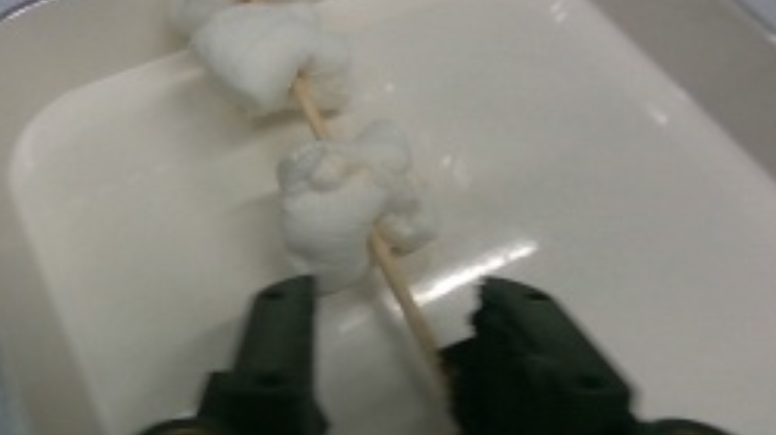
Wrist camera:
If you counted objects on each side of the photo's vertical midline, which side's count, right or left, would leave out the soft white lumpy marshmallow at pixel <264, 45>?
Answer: right
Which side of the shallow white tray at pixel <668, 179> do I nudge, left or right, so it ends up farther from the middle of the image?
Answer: left
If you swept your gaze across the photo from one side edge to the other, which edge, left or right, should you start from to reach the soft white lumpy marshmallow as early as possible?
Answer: left
